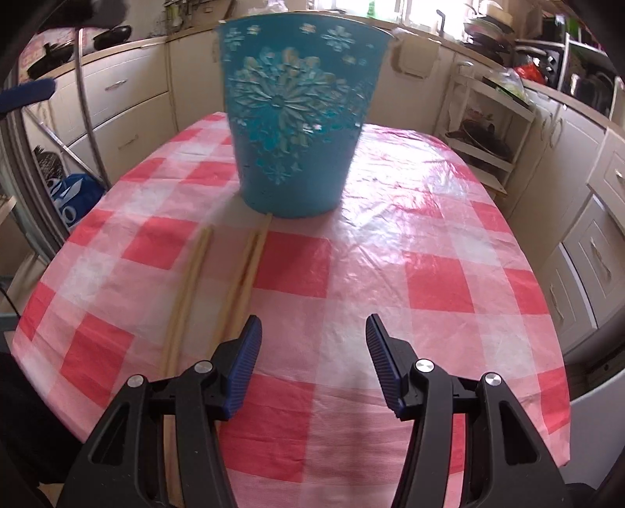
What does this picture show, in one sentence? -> It shows a robot gripper open over a checked tablecloth in a kitchen, with a few thin wooden sticks and a teal snowflake-patterned bucket on the table.
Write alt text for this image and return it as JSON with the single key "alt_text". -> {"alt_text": "Gripper's view of a red-and-white checked table with thin wooden sticks and a teal snowflake bucket in a kitchen"}
Could you check if pixel 285,151 is closer to the camera than 0.11 m? (yes/no) -> no
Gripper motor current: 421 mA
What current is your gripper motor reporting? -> My gripper motor is reporting 421 mA.
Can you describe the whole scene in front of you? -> I'm looking at a table covered with a shiny red-and-white checked cloth, with a teal bucket decorated with snowflake shapes near its far edge. Some thin wooden sticks lie on the cloth, and my two dark gripper fingers are open at the bottom of the view. Behind the table is a kitchen with pale cabinets and cluttered worktops.
Distance of the loose chopsticks near 250,281 from the lens? Answer in meters. -> approximately 0.155 m
Seen from the camera, which is farther off, pixel 359,134 or the point near 297,117? -> pixel 359,134
